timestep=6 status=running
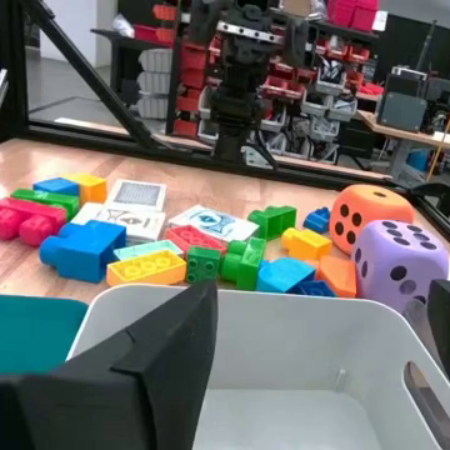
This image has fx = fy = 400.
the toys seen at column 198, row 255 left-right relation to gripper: Left.
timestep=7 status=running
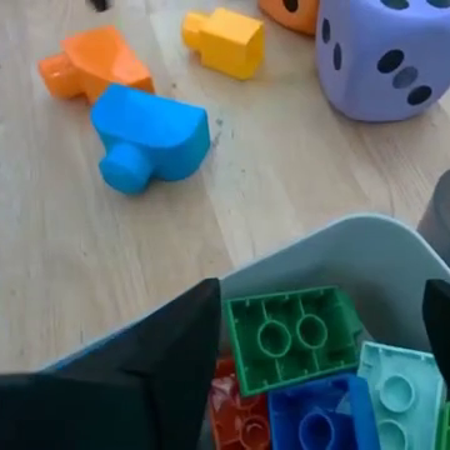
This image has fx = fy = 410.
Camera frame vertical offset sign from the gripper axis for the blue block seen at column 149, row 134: Up.
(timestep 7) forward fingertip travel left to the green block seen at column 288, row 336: 24 millimetres.
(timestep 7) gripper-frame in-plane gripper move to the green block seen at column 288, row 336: Left 10 millimetres / down 31 millimetres.
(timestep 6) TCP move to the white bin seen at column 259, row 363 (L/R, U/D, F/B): Left 30 millimetres / down 131 millimetres / forward 134 millimetres.
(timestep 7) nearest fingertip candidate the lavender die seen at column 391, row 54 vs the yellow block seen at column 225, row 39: The lavender die.
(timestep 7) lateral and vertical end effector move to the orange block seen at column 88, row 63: Left 136 millimetres / up 64 millimetres.
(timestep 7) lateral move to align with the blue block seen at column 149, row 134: Left 87 millimetres.
